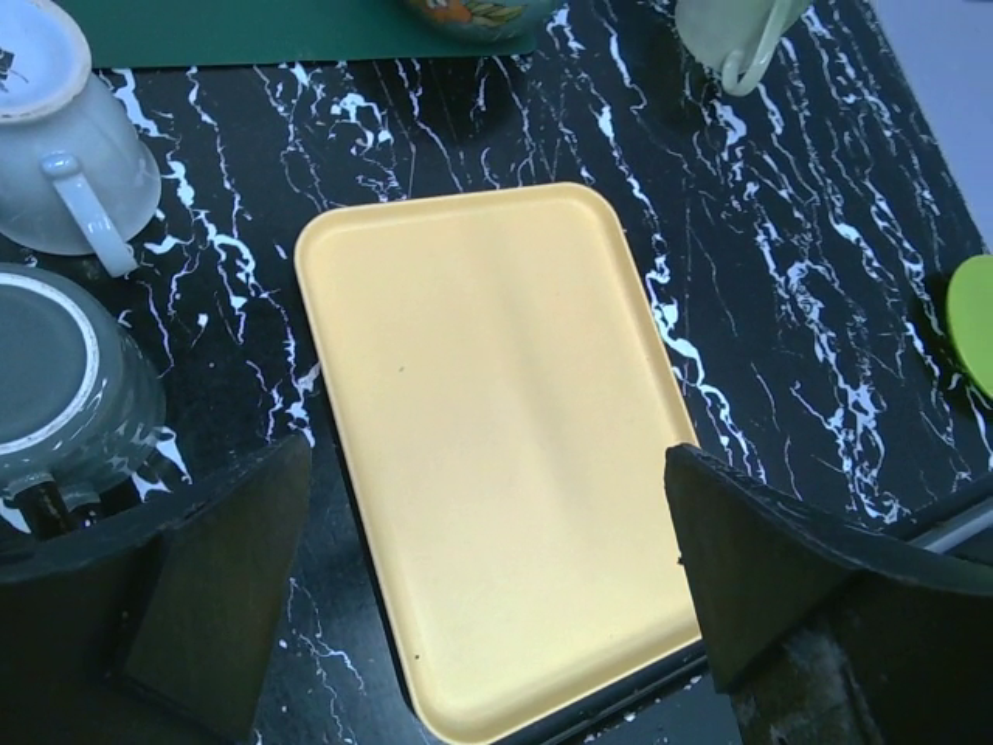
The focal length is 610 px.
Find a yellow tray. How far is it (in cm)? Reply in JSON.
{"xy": [508, 402], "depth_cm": 37.2}
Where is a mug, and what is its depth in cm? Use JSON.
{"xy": [81, 185], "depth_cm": 26.5}
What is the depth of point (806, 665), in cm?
8.4
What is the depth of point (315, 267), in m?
0.351
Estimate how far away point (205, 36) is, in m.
0.367
